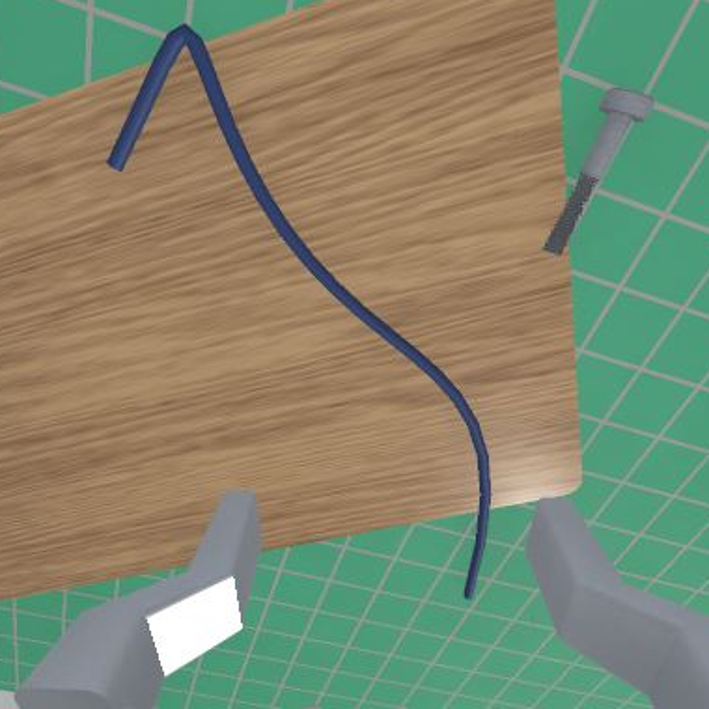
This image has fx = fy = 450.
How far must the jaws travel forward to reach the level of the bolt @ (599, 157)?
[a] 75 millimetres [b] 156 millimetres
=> [a]
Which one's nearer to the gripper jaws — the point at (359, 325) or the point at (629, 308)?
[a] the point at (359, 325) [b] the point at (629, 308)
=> [a]
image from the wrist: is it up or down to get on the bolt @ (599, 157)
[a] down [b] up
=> [b]
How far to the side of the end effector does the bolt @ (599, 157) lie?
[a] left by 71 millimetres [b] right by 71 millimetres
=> [b]
